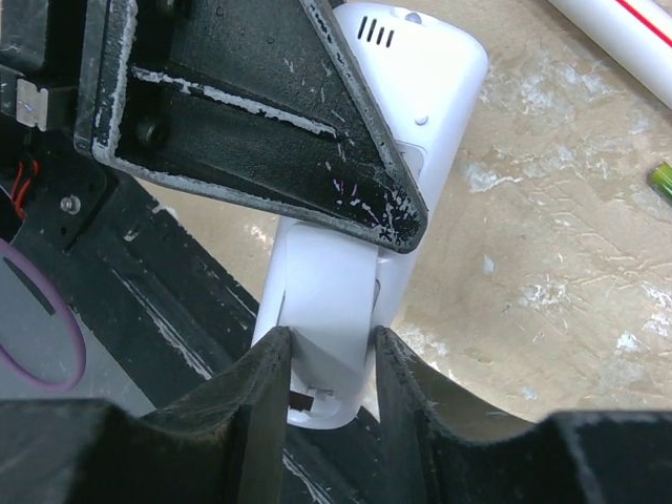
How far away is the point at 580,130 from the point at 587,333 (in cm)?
10.2

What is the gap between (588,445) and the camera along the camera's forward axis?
3.2 centimetres

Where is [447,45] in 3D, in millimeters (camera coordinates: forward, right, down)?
(113, 28, -51)

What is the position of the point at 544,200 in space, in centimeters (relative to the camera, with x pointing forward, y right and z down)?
(23.3, 10.7, -2.7)

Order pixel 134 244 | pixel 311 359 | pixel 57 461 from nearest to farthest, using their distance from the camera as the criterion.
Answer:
pixel 57 461
pixel 311 359
pixel 134 244

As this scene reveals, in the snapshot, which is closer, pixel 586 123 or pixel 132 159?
pixel 132 159

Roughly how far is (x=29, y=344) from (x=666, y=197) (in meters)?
0.427

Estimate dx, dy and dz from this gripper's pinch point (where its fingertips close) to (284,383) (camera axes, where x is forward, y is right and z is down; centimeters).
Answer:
(-5.0, -1.1, 0.0)

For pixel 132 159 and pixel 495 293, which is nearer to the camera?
pixel 132 159

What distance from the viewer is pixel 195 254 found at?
303mm

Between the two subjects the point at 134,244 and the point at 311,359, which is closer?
the point at 311,359

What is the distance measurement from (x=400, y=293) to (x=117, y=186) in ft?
0.840

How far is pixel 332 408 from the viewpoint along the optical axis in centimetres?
15.8

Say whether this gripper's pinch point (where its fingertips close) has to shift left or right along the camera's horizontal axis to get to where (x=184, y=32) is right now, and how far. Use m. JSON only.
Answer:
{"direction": "left", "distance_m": 0.034}

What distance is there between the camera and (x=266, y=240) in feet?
0.925

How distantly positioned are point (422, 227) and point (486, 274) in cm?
13.8

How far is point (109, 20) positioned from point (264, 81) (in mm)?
33

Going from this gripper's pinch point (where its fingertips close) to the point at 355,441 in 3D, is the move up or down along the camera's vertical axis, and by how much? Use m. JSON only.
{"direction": "down", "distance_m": 0.084}

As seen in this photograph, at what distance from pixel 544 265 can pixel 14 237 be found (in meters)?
0.375

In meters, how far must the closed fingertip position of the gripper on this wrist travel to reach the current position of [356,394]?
0.023

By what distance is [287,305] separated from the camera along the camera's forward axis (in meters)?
0.143

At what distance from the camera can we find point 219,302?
29.7cm

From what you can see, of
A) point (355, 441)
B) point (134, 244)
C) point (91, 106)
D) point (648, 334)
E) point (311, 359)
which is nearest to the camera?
point (91, 106)

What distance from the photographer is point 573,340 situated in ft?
0.753

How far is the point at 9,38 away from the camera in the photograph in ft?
0.312

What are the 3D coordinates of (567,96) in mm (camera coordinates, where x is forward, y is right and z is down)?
(229, 117, -79)

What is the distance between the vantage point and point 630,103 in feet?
0.722
